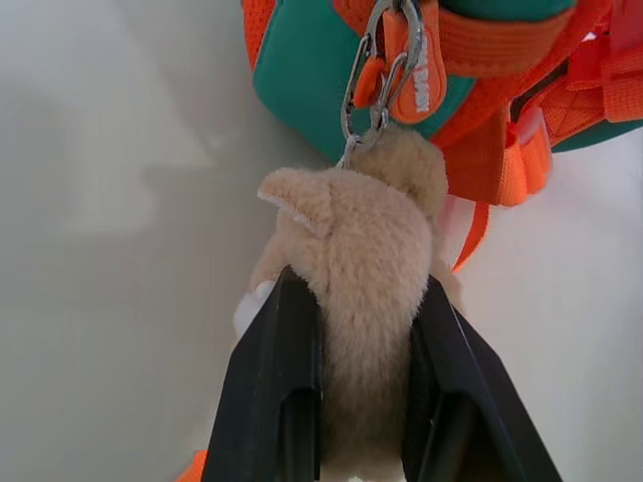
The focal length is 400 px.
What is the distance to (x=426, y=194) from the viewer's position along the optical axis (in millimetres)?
95

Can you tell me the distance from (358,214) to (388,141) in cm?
2.8

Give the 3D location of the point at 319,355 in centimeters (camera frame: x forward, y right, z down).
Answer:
(6.1, 0.0, 1.7)

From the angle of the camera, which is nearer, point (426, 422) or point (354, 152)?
point (426, 422)

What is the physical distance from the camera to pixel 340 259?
0.230ft

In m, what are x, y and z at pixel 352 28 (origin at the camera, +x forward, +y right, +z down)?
(0.097, 0.007, -0.053)

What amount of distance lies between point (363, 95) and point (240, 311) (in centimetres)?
5.8

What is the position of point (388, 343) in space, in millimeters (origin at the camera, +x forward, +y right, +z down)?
(66, 11, 17)

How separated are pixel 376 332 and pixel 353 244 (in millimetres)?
16

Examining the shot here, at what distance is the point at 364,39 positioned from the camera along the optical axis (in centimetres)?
8.7

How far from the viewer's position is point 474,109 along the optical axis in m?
0.11

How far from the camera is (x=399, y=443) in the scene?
7.0 centimetres

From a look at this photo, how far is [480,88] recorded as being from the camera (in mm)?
102

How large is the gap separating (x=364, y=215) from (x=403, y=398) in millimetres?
33

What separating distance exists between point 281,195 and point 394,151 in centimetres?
3.0

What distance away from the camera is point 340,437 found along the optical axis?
0.227 ft

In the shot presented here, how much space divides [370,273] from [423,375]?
0.73 inches

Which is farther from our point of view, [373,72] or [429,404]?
[373,72]

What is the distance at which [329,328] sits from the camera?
0.218ft

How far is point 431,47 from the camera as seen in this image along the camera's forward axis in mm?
74

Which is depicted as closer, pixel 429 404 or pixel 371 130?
pixel 429 404
